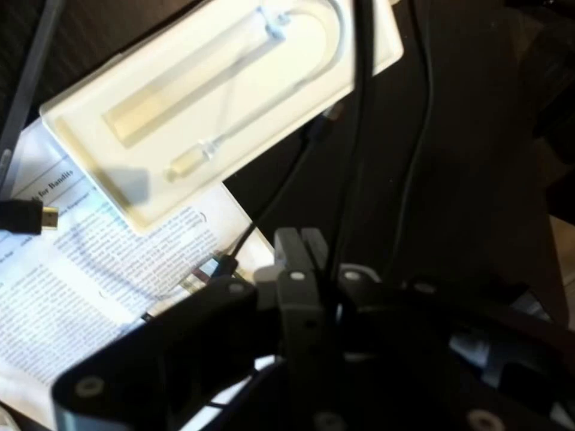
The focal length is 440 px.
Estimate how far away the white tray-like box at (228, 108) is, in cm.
25.7
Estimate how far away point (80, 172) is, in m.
0.267
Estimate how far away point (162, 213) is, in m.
0.275
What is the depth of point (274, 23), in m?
0.265
